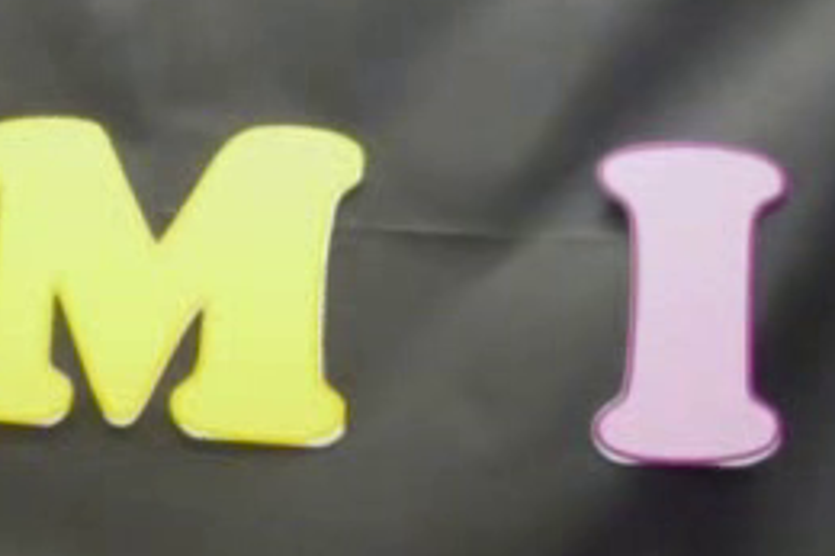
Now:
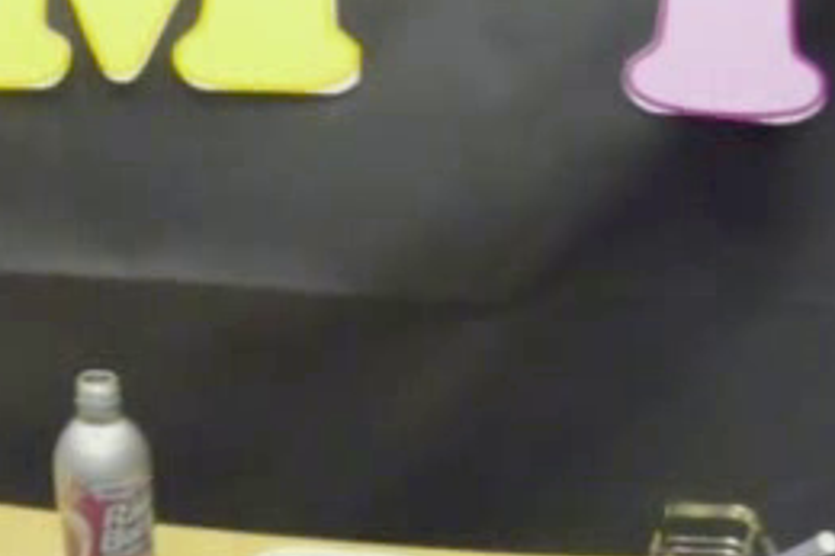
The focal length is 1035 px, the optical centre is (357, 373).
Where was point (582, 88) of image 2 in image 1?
[554, 440]
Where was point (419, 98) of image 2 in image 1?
[399, 449]
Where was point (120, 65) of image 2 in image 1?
[119, 408]
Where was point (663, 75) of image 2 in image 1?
[629, 426]
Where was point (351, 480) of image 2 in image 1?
out of view
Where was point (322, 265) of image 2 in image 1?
out of view
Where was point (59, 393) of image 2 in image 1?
out of view
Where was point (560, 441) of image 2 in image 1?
out of view
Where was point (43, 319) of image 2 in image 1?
out of view
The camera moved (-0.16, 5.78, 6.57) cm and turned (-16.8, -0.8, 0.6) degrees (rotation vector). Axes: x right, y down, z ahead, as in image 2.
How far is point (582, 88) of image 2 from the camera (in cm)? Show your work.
Match in image 1: (554, 440)
Lens distortion: too large to triangulate
Depth ≈ 76.7 cm
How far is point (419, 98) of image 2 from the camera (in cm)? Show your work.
Match in image 1: (399, 449)
Lens distortion: too large to triangulate
Depth ≈ 78.8 cm
